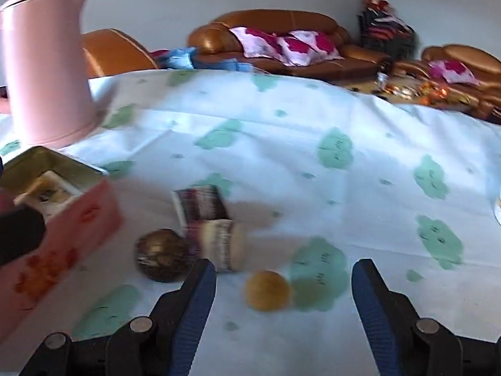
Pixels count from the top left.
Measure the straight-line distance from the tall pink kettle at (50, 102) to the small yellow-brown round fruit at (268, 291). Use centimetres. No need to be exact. 38 centimetres
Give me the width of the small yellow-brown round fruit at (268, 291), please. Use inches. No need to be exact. 1 inch
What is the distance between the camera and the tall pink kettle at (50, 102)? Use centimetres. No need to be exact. 31 centimetres
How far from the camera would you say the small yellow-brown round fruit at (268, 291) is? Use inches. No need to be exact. 7 inches
